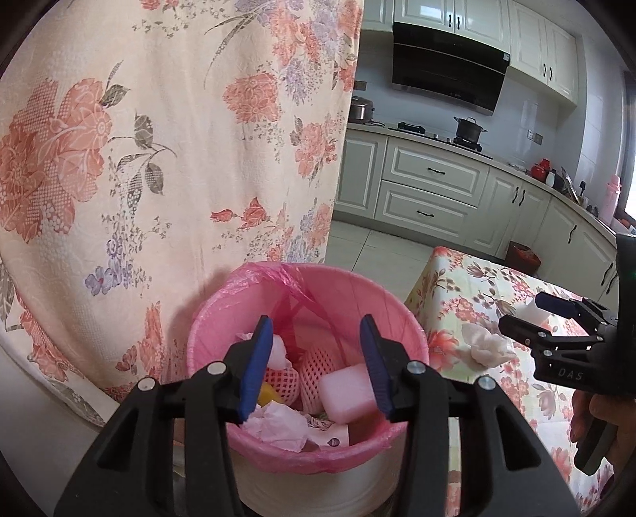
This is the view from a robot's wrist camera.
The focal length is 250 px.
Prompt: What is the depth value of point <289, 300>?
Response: It's about 33.4 cm away.

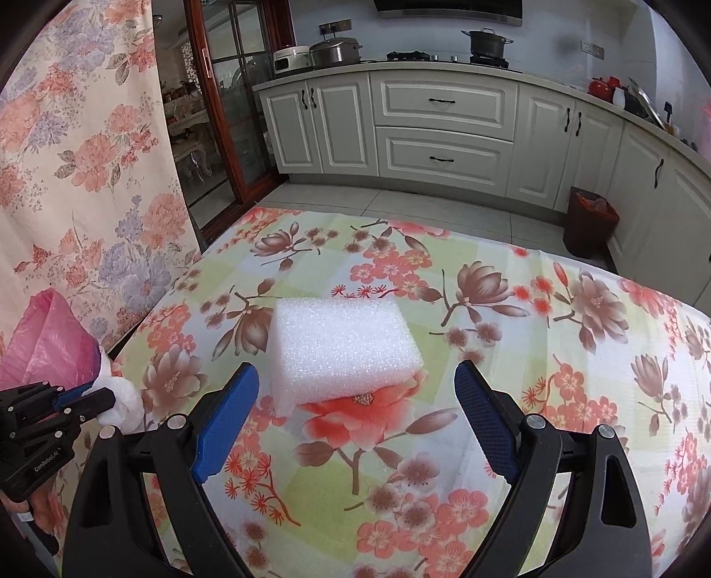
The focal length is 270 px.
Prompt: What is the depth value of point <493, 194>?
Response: It's about 127.6 cm away.

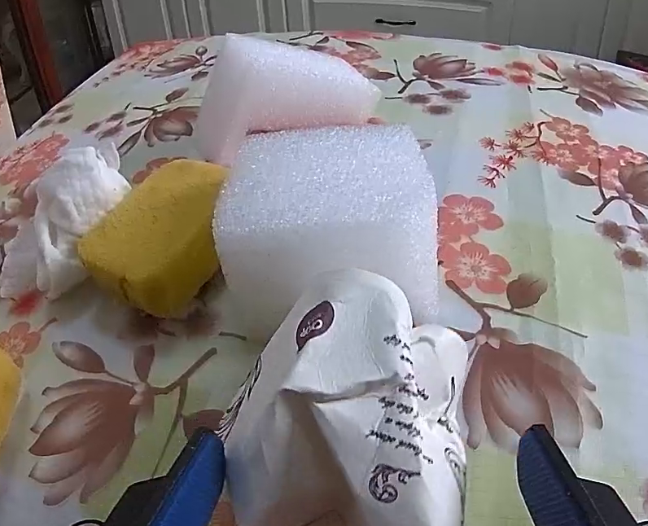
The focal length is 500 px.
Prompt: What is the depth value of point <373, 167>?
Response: It's about 16.0 cm away.

